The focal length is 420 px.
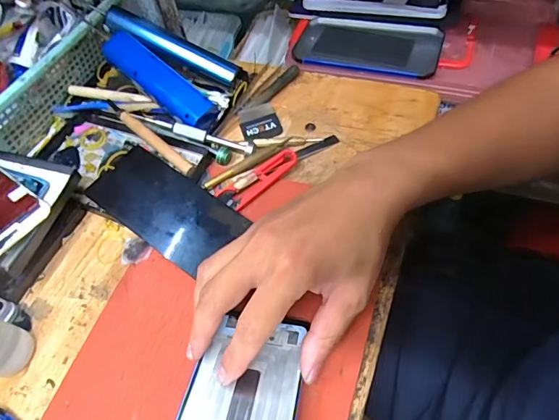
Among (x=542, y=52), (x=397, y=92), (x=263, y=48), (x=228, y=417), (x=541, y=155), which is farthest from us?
(x=263, y=48)

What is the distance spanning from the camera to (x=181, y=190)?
14.64 inches

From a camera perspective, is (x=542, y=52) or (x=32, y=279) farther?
(x=542, y=52)

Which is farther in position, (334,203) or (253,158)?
(253,158)

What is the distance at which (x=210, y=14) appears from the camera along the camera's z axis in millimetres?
706

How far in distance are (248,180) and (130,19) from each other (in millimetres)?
225

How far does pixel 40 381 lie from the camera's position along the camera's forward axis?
315 millimetres

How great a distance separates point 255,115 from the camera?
43.7cm

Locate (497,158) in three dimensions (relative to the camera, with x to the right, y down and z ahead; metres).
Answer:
(0.162, -0.038, 0.314)

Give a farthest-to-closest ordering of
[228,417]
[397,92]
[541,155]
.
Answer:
[397,92], [541,155], [228,417]

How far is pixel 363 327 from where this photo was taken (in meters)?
0.31

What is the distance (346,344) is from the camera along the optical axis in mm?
305

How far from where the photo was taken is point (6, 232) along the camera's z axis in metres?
0.33

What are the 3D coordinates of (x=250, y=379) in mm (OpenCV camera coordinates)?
(-19, 111, 278)

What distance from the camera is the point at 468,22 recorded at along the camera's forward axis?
53.2 centimetres

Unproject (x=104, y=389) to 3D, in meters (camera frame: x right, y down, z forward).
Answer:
(-0.125, 0.128, 0.302)

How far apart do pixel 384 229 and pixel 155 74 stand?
0.28m

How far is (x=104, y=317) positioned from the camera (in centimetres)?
33.3

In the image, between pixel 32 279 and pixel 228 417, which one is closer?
pixel 228 417

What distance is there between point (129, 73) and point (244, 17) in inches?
14.01

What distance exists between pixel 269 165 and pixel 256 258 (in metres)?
0.14

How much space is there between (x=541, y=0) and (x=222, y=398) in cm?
59.5

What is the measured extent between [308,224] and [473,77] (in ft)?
1.12
